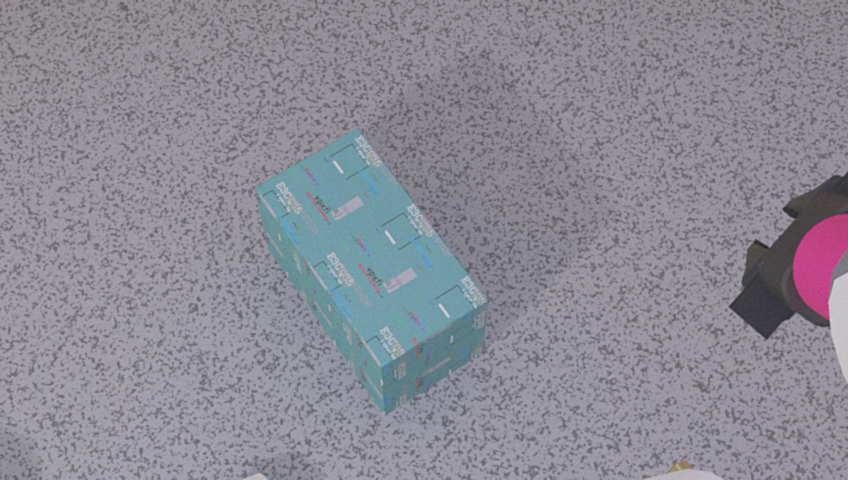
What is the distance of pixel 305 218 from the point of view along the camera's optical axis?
810mm

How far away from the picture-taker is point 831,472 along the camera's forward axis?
833 millimetres

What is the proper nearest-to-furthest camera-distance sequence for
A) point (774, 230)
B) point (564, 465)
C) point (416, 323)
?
point (416, 323) < point (564, 465) < point (774, 230)

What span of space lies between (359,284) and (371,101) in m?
0.179

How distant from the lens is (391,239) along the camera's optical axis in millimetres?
805

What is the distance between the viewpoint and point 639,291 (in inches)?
34.63

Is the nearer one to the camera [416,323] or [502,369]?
[416,323]

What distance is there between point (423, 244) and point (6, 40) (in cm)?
33.2

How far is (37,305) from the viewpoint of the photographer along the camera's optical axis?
34.47 inches

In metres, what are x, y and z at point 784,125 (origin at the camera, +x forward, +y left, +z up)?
(0.928, -0.224, 0.071)

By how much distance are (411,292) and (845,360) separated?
0.987 ft

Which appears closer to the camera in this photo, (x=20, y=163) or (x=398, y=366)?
(x=398, y=366)

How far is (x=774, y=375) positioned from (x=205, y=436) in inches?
12.87

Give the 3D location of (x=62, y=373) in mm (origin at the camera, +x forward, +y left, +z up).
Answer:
(857, 208, -77)

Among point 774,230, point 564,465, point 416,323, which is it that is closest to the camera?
point 416,323

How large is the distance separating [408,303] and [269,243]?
0.123 m

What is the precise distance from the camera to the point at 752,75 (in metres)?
0.943

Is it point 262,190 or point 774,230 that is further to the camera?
point 774,230

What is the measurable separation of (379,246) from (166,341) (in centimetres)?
15.1

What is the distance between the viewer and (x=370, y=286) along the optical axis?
79.3cm

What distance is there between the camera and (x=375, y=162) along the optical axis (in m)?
0.825

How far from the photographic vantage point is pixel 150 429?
843 millimetres

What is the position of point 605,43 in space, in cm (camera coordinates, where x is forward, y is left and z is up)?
(95.3, -11.6, 12.6)
